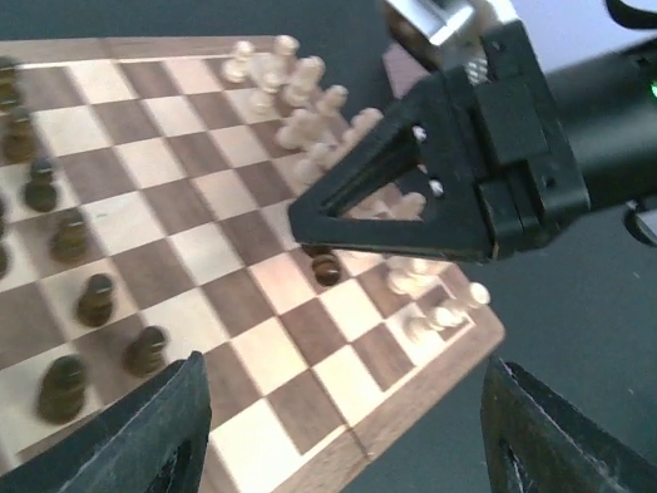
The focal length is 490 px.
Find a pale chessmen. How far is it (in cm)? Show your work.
Position in the image: (237, 65)
Opposite edges: (229, 81), (249, 42)
Span in pixels = sqrt((249 - 229)**2 + (81 - 42)**2) = 44 px
Physical span ~ 3.0 cm
Depth = focal length * physical span / span in pixels = 490 * 3.0 / 44 = 33.4 cm
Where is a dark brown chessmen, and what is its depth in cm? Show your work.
Position in the image: (62, 392)
Opposite edges: (41, 387), (84, 392)
Span in pixels = sqrt((84 - 41)**2 + (392 - 387)**2) = 43 px
Physical span ~ 1.4 cm
Depth = focal length * physical span / span in pixels = 490 * 1.4 / 43 = 16.0 cm
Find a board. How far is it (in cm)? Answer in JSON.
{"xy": [173, 171], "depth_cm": 26.9}
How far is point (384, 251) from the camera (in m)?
0.19
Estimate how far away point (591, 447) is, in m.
0.06
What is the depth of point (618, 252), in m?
0.51
